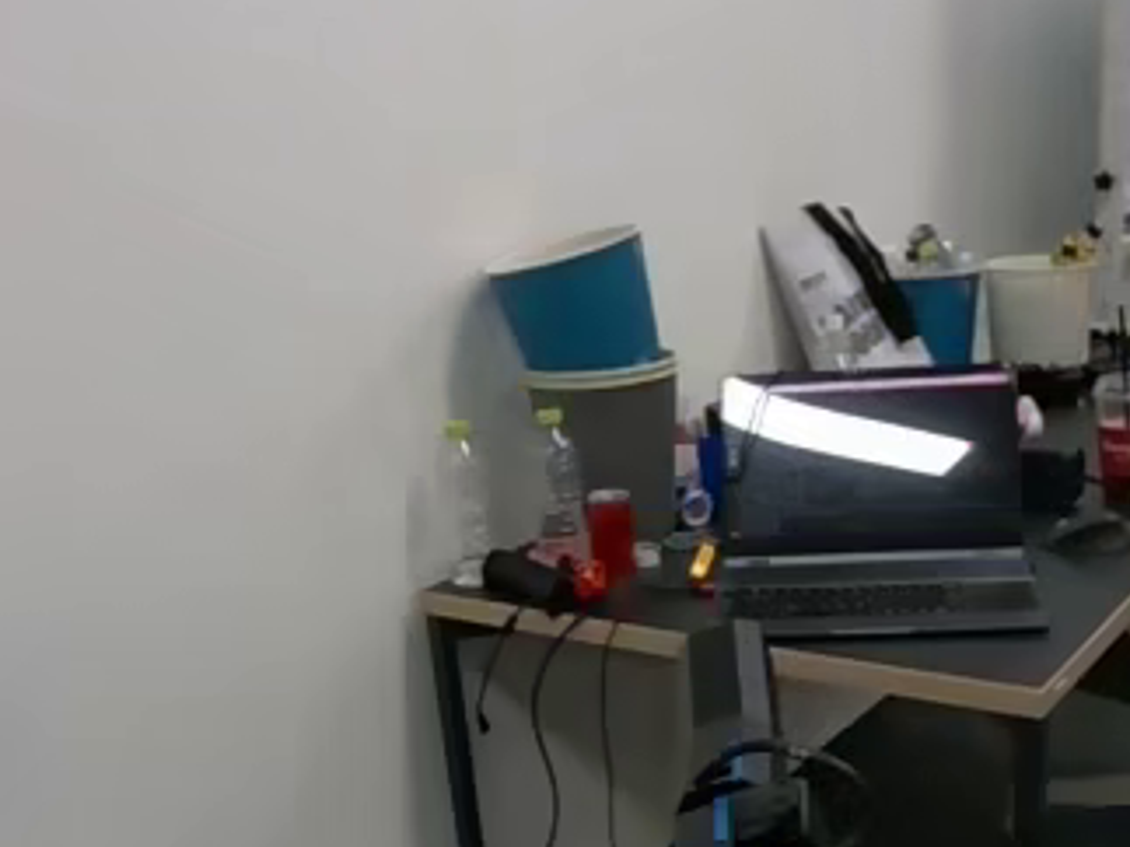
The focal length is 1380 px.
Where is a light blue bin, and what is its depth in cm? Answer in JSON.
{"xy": [582, 302], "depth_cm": 168.7}
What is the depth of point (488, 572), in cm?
168.4
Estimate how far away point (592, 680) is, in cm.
203.6
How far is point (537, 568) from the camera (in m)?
1.651
